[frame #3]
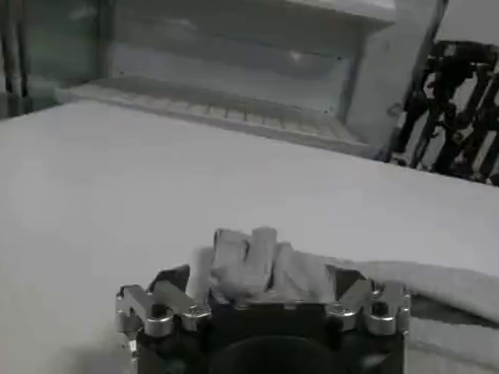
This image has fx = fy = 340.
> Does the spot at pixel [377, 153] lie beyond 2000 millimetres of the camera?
no
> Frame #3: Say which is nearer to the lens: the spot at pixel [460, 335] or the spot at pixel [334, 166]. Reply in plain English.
The spot at pixel [460, 335] is closer.
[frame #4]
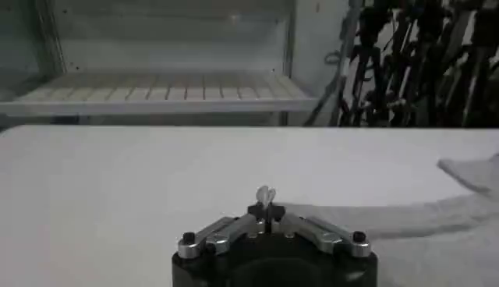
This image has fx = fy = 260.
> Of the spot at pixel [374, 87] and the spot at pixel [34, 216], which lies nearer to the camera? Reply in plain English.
The spot at pixel [34, 216] is the nearer one.
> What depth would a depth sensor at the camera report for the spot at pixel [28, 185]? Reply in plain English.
Maybe 297 millimetres.
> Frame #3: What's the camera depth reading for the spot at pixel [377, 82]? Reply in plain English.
I'd say 1014 millimetres.
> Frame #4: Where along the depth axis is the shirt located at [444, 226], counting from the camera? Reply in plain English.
It's about 276 millimetres away.
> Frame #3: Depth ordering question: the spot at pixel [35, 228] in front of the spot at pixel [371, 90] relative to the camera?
yes
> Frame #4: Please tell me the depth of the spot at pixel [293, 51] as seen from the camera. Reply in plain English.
1050 millimetres from the camera.
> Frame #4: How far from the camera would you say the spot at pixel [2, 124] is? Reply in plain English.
Maybe 695 millimetres.
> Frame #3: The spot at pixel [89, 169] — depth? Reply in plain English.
Estimated at 373 millimetres.
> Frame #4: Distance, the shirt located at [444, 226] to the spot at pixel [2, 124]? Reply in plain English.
I'd say 988 millimetres.
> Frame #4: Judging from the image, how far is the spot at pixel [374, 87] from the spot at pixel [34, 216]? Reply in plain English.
It's about 966 millimetres.
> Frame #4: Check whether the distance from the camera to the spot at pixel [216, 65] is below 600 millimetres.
no
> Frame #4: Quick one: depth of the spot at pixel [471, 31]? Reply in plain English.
I'd estimate 1091 millimetres.
